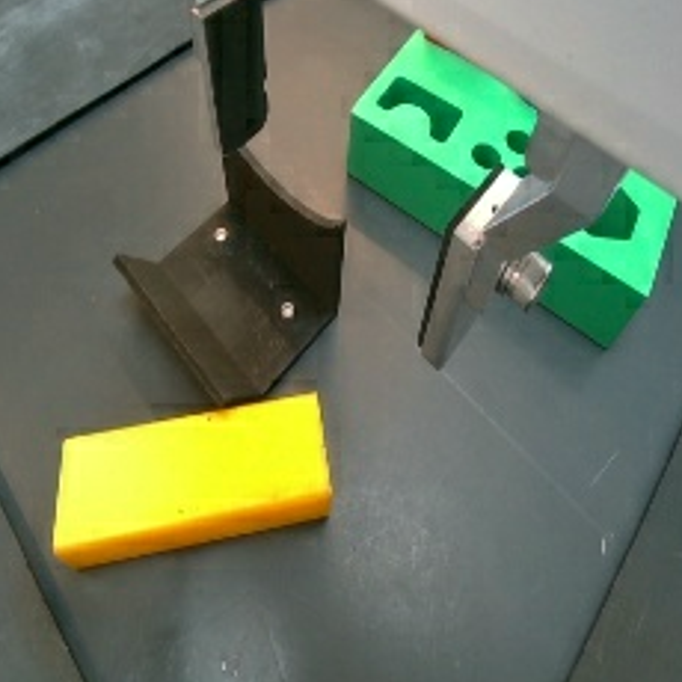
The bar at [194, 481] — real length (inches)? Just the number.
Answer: 5.9
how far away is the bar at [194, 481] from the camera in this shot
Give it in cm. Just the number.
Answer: 25.7
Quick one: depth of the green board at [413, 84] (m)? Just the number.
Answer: 0.388
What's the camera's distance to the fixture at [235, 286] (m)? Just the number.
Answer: 0.346
